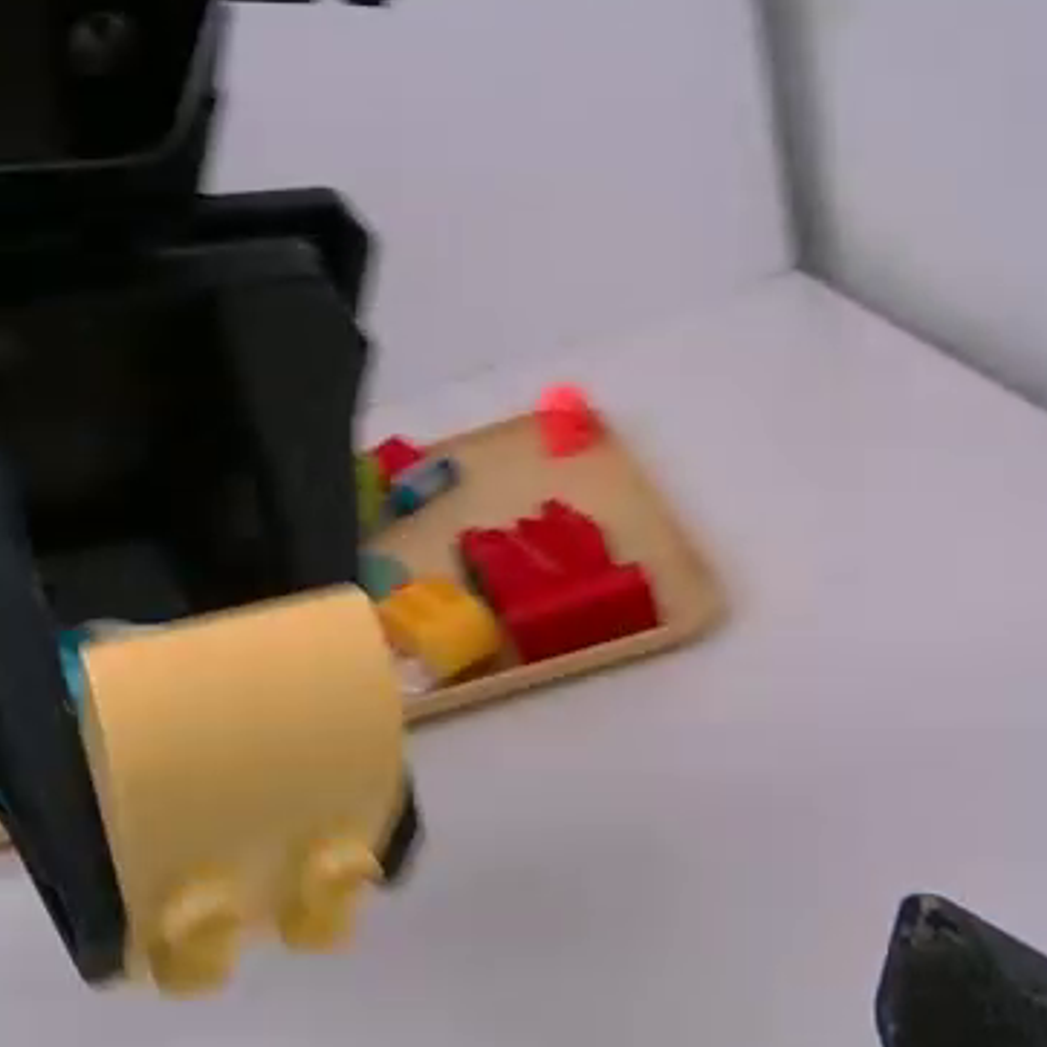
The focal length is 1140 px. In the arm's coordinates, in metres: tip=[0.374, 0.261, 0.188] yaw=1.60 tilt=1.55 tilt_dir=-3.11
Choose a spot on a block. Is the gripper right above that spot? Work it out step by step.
Block: pixel (247, 753)
Going straight down, the gripper lands: below the picture
Error right in the picture ~ -0.012 m
Error up in the picture ~ 0.028 m
Picture right, in the arm's axes = (cos(yaw), sin(yaw)) = (cos(1.60), sin(1.60)) = (-0.029, 1.000)
Picture up, in the arm's axes = (-sin(yaw), cos(yaw)) = (-1.000, -0.029)
Move = error right * picture right + error up * picture up = -0.012 * (-0.029, 1.000) + 0.028 * (-1.000, -0.029) = (-0.028, -0.013) m
Target = tip + move = (0.374, 0.261) + (-0.028, -0.013) = (0.346, 0.248) m
Distance to move = sqrt((-0.028)**2 + (-0.013)**2) = 0.031 m
Lined up (within 0.02 m)? 0.031 >= 0.02, so no
